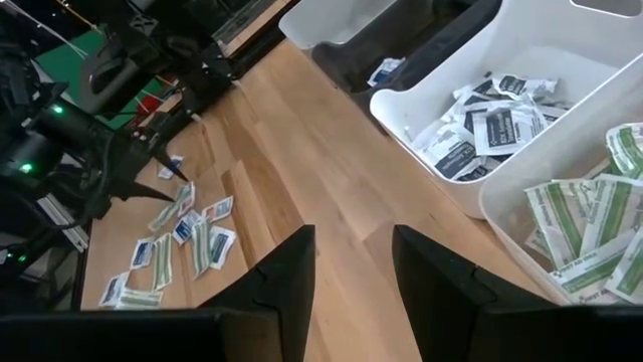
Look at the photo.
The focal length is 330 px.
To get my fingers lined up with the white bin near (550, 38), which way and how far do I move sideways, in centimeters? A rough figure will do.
20 centimeters to the right
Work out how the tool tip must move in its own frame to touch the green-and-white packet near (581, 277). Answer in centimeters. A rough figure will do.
15 centimeters to the right / 7 centimeters down / 7 centimeters forward
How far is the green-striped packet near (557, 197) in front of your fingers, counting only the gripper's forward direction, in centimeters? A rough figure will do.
10 centimeters
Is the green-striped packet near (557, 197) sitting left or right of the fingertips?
Right
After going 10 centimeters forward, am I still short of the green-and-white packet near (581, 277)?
No
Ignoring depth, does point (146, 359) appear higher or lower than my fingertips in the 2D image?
Lower
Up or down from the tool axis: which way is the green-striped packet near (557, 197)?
Down
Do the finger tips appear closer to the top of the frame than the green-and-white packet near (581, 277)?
Yes
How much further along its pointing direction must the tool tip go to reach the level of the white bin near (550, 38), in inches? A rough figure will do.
10 inches
